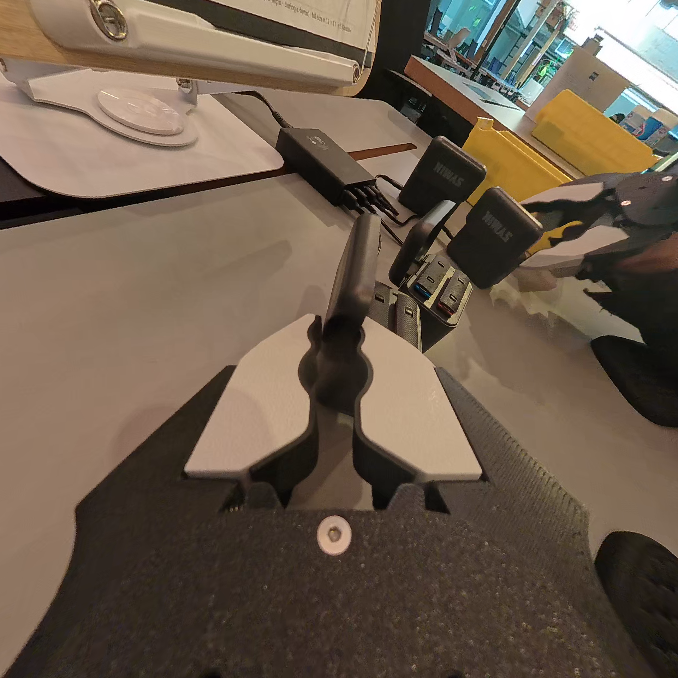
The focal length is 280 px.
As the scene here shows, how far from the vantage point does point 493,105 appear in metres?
0.809

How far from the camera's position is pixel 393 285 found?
27.8cm

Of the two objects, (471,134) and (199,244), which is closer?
(199,244)

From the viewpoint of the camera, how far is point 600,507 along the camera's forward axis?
0.745 ft

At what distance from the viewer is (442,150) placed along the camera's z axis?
1.067ft

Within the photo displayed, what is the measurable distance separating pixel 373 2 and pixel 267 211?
198 mm

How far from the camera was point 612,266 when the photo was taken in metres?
0.328

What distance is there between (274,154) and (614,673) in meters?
0.392

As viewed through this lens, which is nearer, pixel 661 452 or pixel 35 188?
pixel 35 188

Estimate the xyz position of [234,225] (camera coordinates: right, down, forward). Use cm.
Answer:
(-8.6, -9.3, 23.3)

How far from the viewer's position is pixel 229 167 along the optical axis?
0.269 m

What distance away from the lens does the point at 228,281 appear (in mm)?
199

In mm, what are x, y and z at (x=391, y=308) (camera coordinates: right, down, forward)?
(32, -19, 176)

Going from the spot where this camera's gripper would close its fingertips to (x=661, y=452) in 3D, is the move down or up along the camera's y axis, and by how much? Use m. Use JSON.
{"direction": "down", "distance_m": 0.135}

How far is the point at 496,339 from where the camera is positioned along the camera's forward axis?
30.3 centimetres

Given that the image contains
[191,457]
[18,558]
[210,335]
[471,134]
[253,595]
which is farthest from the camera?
[471,134]

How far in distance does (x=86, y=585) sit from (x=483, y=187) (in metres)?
0.621

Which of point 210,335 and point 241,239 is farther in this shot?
point 241,239

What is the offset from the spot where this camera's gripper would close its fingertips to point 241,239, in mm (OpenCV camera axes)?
(-77, -70, 83)

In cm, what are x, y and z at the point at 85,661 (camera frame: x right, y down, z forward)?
(-3.3, 4.1, 3.6)

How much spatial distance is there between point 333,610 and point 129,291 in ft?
0.607

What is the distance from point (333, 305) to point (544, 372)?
0.966ft

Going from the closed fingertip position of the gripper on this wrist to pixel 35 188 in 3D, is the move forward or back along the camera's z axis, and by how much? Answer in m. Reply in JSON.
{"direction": "forward", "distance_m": 0.032}

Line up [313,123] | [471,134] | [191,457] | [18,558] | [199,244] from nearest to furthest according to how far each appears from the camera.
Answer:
1. [191,457]
2. [18,558]
3. [199,244]
4. [313,123]
5. [471,134]

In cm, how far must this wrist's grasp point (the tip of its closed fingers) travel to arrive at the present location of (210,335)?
8.1

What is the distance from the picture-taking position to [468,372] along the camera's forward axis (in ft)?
0.832

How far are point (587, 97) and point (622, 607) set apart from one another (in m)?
1.668
